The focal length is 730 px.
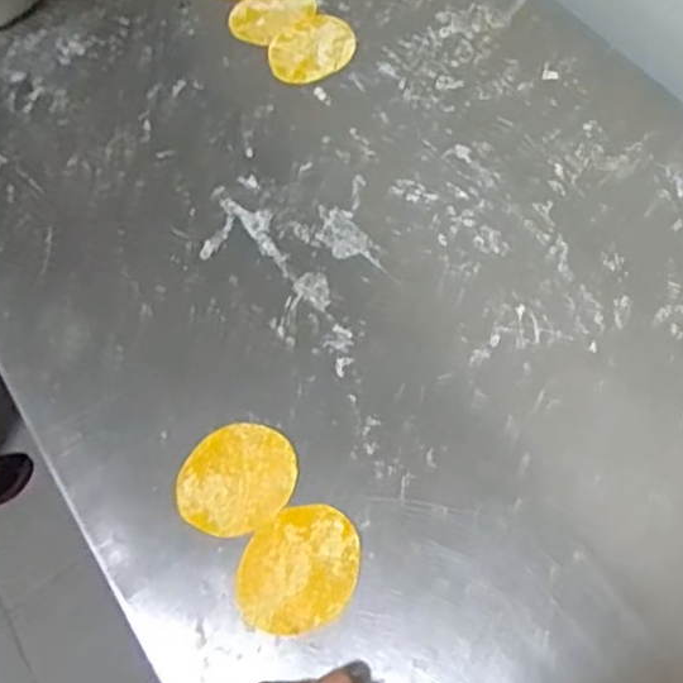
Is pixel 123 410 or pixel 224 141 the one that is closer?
pixel 123 410

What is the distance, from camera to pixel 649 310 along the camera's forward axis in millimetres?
543

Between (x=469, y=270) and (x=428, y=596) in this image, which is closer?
(x=428, y=596)

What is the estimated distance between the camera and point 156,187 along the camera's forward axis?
70.8cm

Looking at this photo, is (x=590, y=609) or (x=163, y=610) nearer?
(x=590, y=609)

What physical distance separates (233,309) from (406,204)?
17.0 cm

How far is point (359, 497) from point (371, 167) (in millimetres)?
295

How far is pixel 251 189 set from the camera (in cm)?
67.5

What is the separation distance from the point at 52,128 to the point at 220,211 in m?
0.213

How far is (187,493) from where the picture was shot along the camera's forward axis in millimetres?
565

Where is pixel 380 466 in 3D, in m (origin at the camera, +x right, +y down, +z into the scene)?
(0.031, 0.091, 0.543)

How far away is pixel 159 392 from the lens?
61.0 centimetres

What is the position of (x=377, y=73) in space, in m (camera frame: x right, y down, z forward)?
(0.037, -0.258, 0.707)

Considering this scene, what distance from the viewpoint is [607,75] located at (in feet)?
2.117

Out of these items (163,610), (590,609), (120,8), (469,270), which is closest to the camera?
(590,609)

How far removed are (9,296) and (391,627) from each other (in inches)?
16.86

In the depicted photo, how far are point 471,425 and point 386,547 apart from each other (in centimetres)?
10.5

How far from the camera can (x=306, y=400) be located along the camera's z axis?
1.903ft

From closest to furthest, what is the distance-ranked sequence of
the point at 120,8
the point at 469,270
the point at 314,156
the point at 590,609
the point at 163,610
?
the point at 590,609
the point at 163,610
the point at 469,270
the point at 314,156
the point at 120,8

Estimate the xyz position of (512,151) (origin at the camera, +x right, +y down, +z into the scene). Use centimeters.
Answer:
(15.3, -17.0, 63.4)

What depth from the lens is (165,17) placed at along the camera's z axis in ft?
2.567

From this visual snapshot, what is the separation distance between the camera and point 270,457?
0.563m

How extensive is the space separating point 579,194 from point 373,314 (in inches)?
8.04
